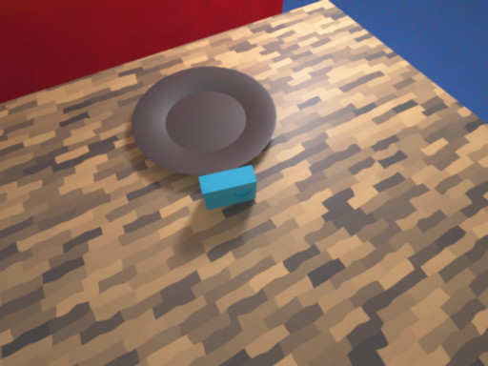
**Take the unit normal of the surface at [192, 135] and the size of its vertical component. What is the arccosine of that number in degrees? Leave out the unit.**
0

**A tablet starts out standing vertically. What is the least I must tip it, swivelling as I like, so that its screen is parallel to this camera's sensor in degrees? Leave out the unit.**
61

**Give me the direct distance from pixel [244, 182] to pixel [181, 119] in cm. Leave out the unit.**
17.5

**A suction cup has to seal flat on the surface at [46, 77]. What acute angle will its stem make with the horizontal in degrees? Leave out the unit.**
0

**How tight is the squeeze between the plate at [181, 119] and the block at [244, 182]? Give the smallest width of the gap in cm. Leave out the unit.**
1.7

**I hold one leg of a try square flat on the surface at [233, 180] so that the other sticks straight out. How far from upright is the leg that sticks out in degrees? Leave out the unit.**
0

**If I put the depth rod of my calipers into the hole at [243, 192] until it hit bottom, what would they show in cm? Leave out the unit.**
0.3

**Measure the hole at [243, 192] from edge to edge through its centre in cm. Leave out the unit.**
2.3

